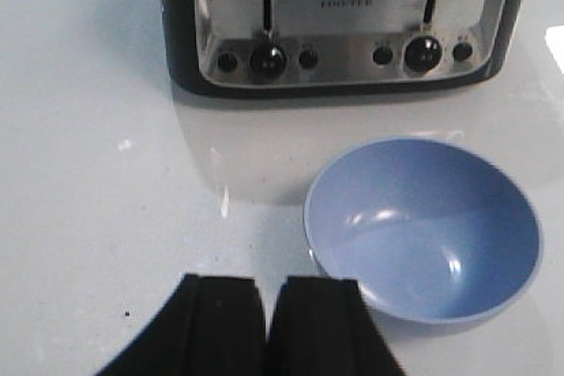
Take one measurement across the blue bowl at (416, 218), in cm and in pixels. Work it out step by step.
True size ~ 13.2 cm
Edge pixels: (308, 192), (536, 268)
Apparent size = sqrt((536 - 308)**2 + (268 - 192)**2) = 240 px
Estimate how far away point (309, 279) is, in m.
0.114
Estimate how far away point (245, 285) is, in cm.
11.0
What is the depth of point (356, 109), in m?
0.527
